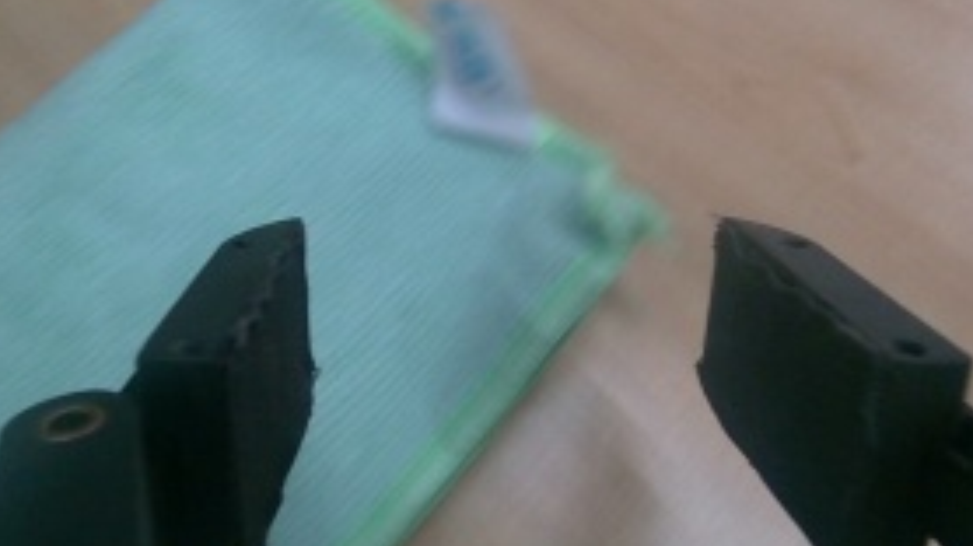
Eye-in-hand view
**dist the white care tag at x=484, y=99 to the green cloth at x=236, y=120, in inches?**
approx. 2.3 inches

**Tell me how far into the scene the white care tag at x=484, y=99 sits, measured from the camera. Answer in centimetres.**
approx. 17.7 centimetres

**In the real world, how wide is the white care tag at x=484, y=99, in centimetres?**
approx. 2.0 centimetres

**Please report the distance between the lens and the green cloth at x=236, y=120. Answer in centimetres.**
approx. 17.7 centimetres

